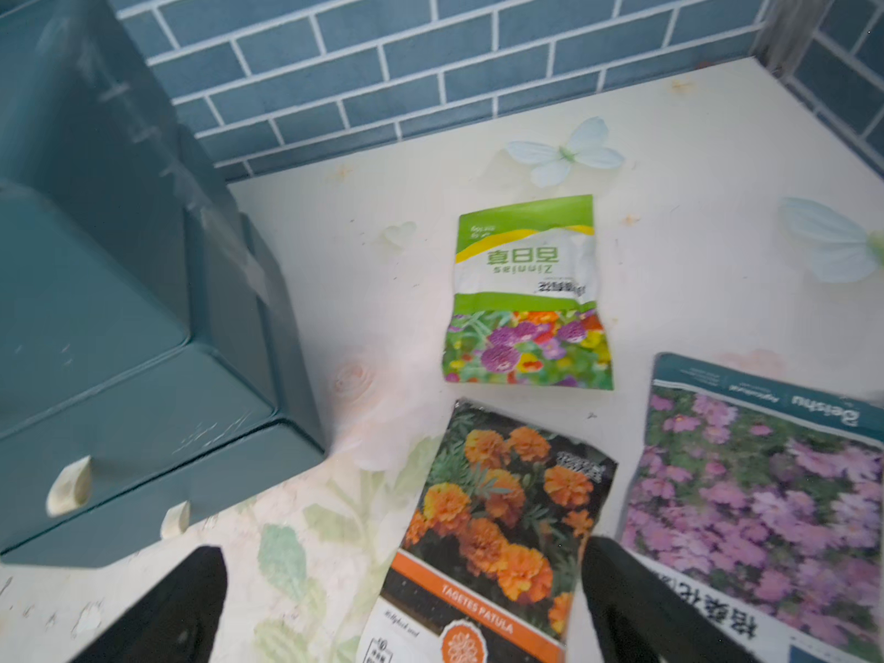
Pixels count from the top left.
Q: Looking at the image, how far left or right of the fingertips is the drawer @ 272,454? Reply in plain English.
A: That's 8.0 cm to the left.
Q: How far forward, along the gripper's axis, is the drawer @ 272,454 from the tips of the jaws? Reply in plain English.
A: 12.3 cm from the fingertips.
